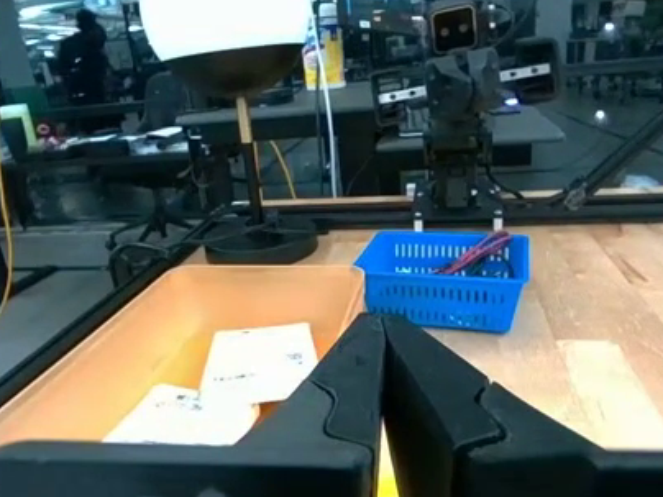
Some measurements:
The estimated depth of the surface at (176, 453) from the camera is 0.03 m.
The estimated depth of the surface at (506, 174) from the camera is 1.07 m.
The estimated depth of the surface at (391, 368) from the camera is 0.09 m.
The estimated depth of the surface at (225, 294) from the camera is 0.50 m.
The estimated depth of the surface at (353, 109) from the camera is 1.06 m.
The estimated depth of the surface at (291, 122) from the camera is 1.09 m.
